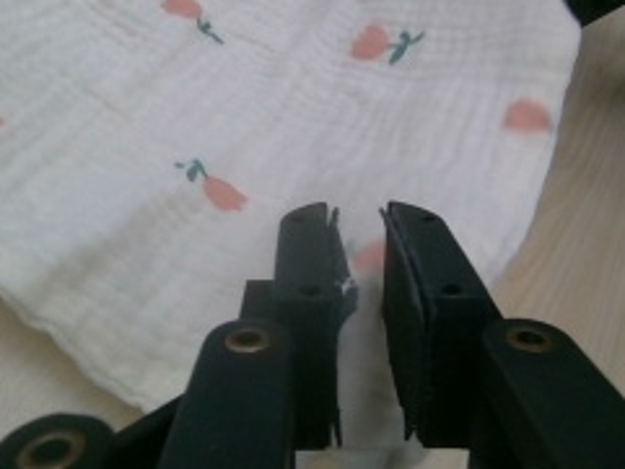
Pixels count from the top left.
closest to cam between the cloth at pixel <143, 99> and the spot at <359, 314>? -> The spot at <359, 314>
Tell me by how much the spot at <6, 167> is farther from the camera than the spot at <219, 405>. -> 10.4 cm
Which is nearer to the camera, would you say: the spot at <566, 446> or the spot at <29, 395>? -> The spot at <566, 446>
